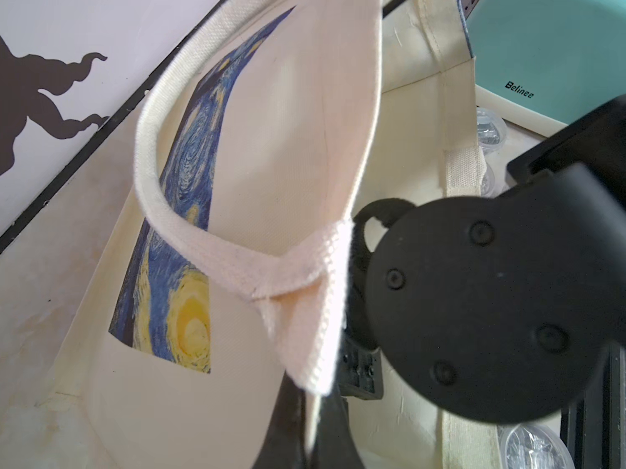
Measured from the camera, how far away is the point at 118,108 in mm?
452

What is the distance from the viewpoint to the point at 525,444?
0.917ft

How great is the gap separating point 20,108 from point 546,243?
538mm

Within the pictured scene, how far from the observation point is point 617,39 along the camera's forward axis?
1.193ft

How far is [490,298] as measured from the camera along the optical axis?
83mm

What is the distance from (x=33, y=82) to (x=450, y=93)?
1.627 feet

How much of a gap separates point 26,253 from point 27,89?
19.9 cm

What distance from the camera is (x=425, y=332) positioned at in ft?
0.298

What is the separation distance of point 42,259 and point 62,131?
180 millimetres

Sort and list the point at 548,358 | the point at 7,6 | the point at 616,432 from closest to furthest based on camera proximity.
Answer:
the point at 548,358, the point at 7,6, the point at 616,432

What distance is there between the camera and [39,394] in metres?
0.300

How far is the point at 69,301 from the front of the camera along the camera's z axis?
333mm

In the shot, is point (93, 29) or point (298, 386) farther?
point (93, 29)

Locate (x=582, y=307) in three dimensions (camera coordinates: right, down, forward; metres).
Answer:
(0.067, 0.017, 0.073)

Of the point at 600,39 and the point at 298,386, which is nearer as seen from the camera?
the point at 298,386

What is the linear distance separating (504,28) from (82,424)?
0.724 metres

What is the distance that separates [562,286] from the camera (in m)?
0.075

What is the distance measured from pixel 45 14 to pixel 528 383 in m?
0.557

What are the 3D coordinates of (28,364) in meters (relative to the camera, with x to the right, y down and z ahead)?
(-0.319, 0.135, 0.308)

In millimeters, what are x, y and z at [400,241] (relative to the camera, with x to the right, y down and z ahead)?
(30, 2, 97)

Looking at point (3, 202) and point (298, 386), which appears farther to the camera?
point (3, 202)

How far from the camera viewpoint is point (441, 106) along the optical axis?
0.213 metres

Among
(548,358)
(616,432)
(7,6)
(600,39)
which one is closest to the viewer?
(548,358)
